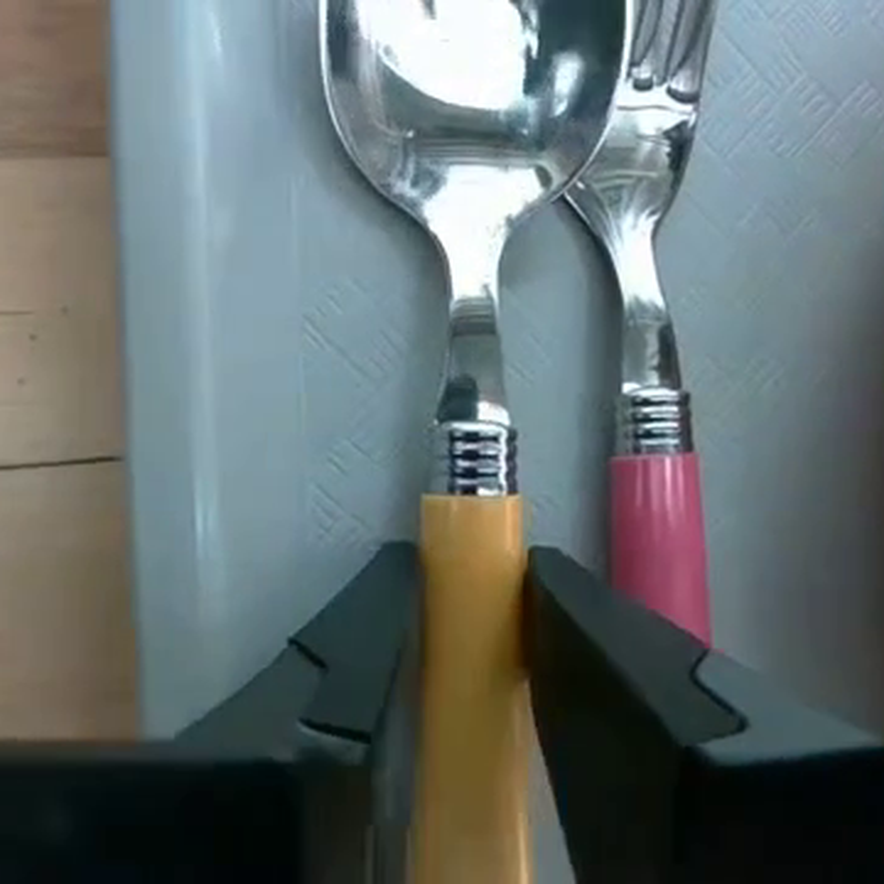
### If one arm comes in from the left edge of the photo and another from the right, which arm is nearer to the fork at 624,187, right or left?
right

### If the spoon at 467,82 were pushed toward the right edge of the photo, would it get horizontally farther from the fork at 624,187?
no

